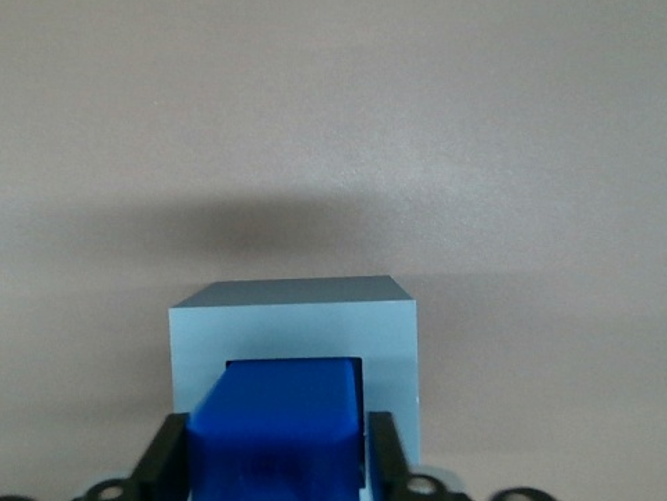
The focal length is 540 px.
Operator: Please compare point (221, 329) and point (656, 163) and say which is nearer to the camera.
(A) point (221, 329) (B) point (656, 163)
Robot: (A)
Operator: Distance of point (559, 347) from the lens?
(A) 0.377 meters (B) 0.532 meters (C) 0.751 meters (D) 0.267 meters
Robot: (D)
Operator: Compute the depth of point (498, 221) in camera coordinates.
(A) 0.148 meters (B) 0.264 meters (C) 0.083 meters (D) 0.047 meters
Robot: (B)
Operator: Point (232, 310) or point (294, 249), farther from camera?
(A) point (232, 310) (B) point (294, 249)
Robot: (B)
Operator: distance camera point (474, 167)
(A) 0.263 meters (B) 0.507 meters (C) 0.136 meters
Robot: (A)
